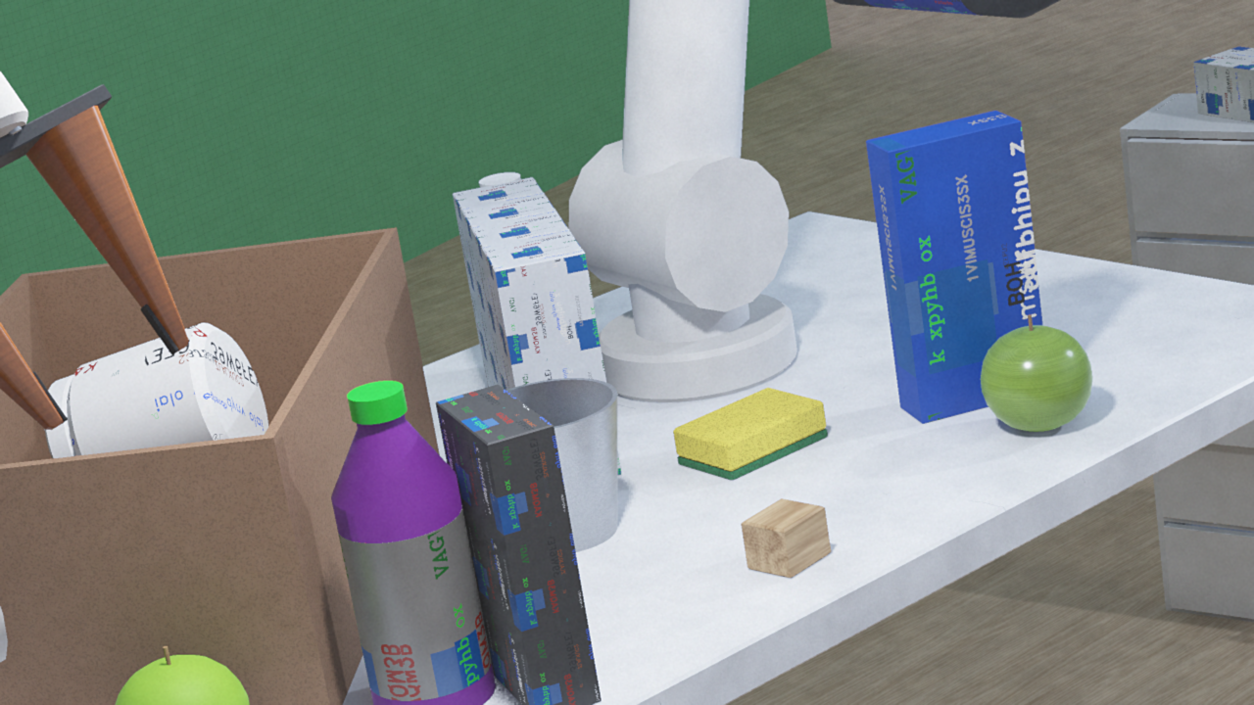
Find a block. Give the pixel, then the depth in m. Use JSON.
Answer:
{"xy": [786, 538], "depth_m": 1.517}

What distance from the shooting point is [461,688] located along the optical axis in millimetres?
1419

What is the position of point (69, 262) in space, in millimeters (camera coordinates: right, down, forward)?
(-1014, -163, 4776)

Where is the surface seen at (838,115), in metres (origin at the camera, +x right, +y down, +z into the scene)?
(0.492, -0.554, 6.124)

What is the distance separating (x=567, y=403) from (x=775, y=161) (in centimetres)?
421.1

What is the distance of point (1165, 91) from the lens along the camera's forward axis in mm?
5873

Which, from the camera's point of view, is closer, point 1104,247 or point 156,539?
point 156,539

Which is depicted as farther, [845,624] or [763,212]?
[763,212]

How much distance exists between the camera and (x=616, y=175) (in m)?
1.84

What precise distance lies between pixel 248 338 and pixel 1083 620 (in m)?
1.91

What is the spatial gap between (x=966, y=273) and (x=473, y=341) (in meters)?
3.28

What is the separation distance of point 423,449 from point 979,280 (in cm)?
47.0

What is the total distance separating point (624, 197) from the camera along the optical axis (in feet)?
6.00

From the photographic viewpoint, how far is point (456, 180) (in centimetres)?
562.9

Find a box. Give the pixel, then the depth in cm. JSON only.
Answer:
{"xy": [521, 546], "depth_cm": 137.2}

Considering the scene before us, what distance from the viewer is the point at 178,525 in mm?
1405

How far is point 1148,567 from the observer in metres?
3.56

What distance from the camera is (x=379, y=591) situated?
4.583 ft

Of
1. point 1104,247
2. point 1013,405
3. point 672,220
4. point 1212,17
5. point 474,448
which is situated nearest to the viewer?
point 474,448
